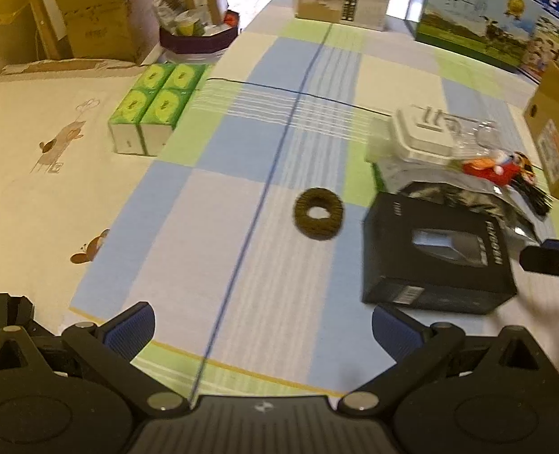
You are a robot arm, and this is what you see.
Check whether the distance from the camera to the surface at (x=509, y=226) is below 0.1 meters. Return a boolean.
false

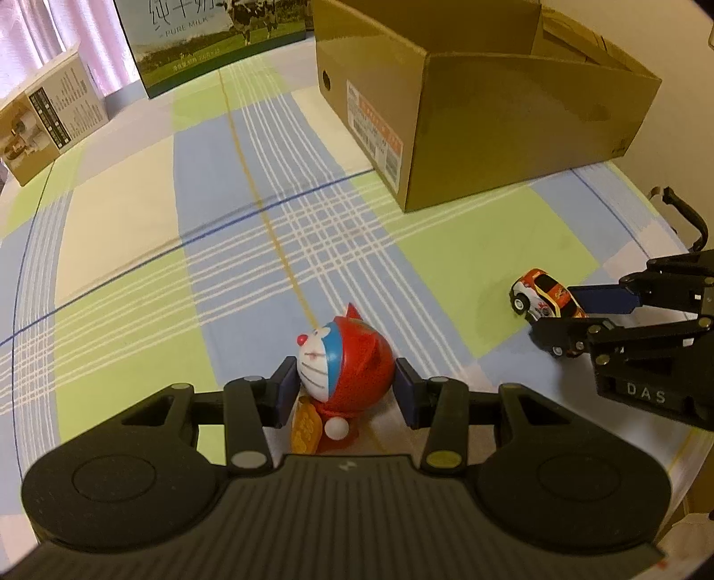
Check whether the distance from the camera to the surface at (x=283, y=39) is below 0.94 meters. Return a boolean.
true

